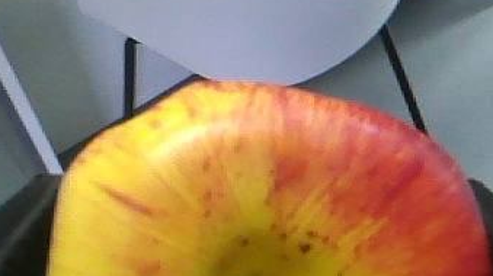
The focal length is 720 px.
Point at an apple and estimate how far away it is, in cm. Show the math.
Pixel: (271, 250)
Endpoints: (51, 251), (487, 251)
Apparent span = 487 - 51 = 436 px
Actual span ≈ 5.8 cm
Depth = focal length · actual span / apparent span = 720 · 5.8 / 436 = 9.6 cm
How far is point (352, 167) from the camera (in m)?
0.10
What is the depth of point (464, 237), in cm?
9.7
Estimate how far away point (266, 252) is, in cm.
9.6
